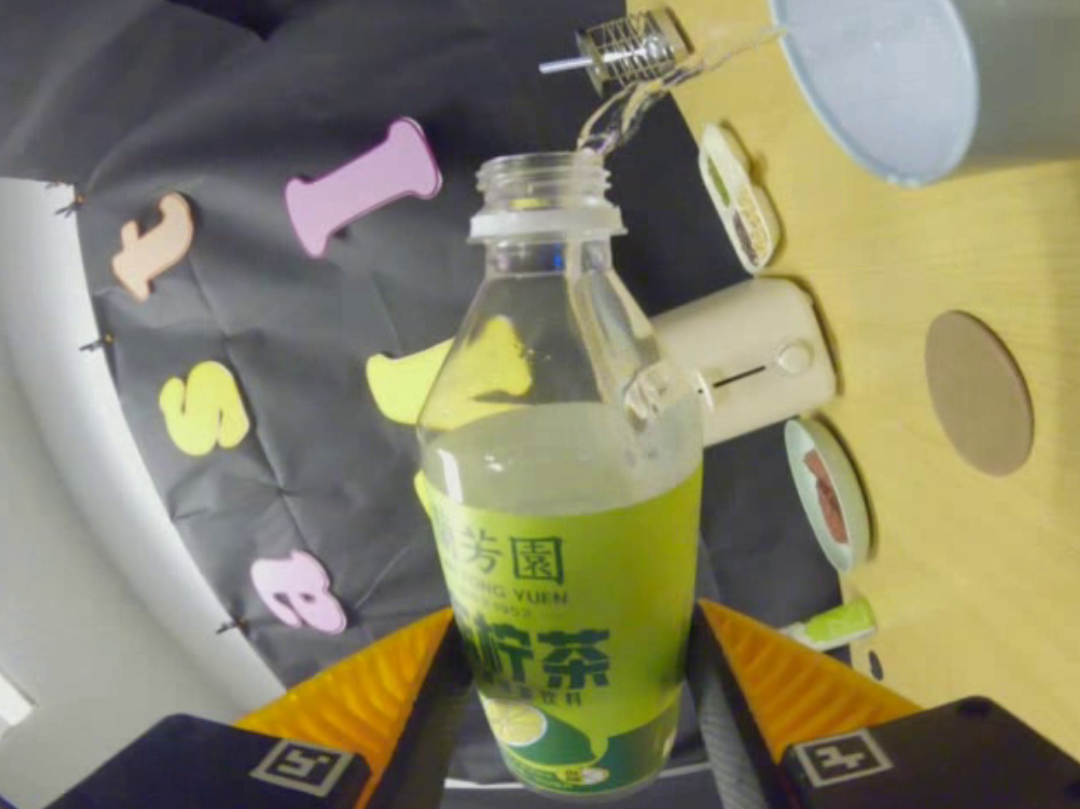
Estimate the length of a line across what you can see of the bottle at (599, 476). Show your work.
True span ~ 5.4 cm
Opposite edges: (421, 476), (700, 476)
Apparent span = 700 - 421 = 279 px
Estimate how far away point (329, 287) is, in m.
0.847
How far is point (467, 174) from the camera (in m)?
0.784
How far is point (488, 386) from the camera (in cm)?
10.0
